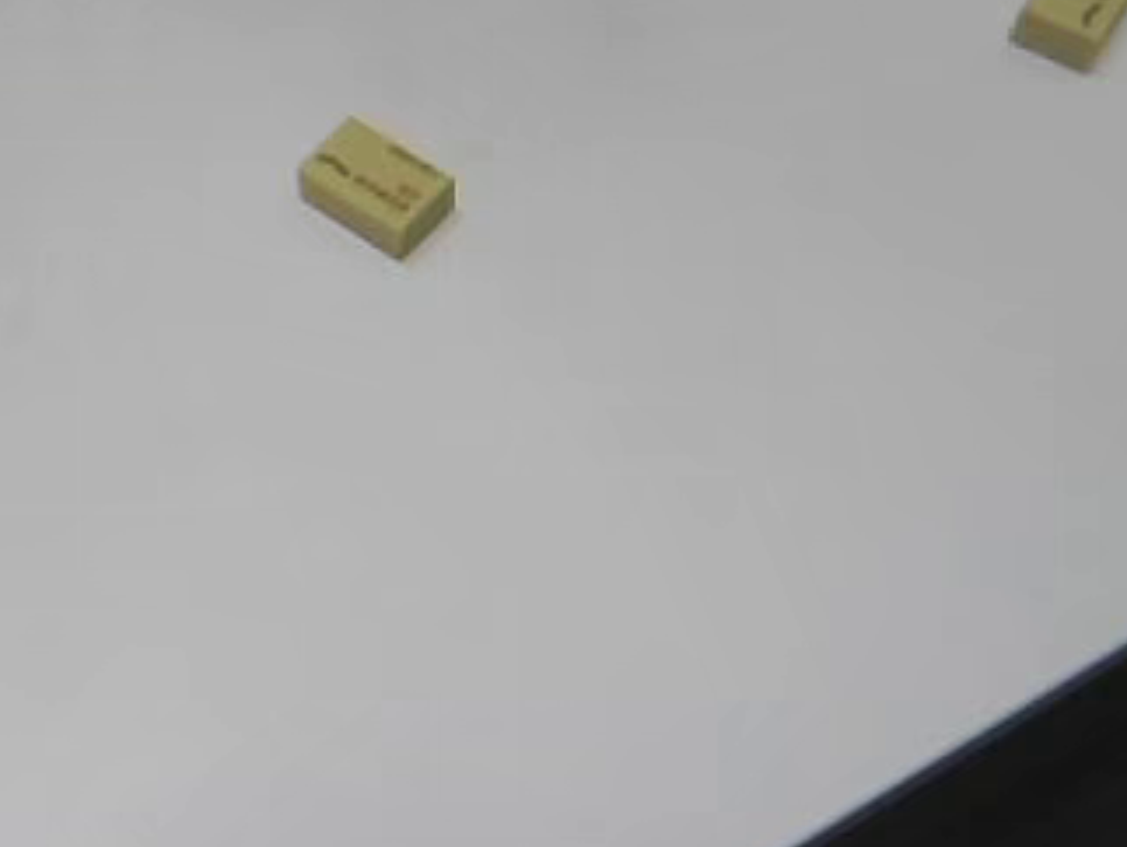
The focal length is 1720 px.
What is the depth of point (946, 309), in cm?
39.5
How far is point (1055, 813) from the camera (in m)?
1.08
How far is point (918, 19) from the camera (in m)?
0.44
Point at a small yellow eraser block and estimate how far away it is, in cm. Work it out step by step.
Position in the image: (362, 180)
Endpoints: (319, 152), (435, 224)
Span in pixels = √((435 − 319)² + (224 − 152)²) = 137 px
Actual span ≈ 3.3 cm
Distance = focal length × actual span / span in pixels = 1720 × 3.3 / 137 = 41.4 cm
